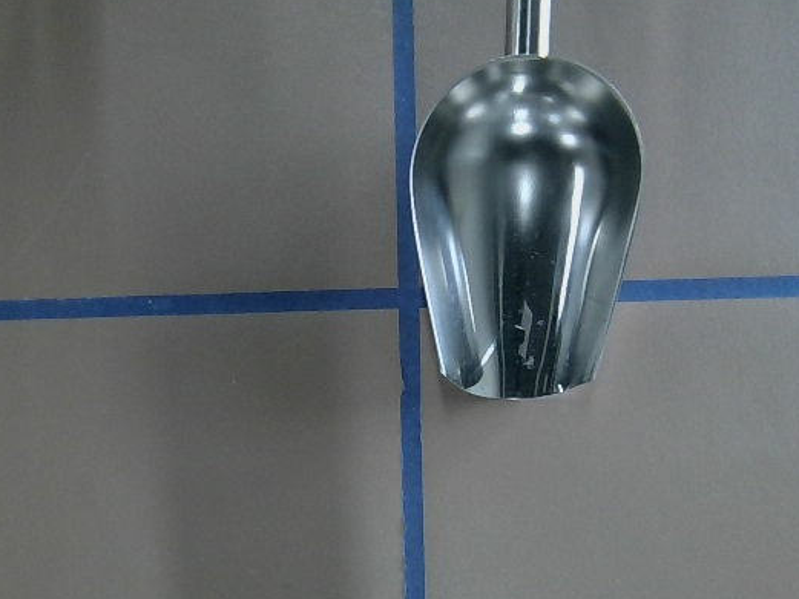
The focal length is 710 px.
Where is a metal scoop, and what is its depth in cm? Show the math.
Location: (528, 155)
Endpoints: (411, 194), (637, 194)
Apparent size = 637 − 411 = 226 px
Actual size ≈ 9.6 cm
Distance from the camera = focal length × actual size ÷ apparent size = 710 × 9.6 ÷ 226 = 30.2 cm
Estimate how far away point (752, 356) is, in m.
0.333
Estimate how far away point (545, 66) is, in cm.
28.8
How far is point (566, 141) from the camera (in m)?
0.298
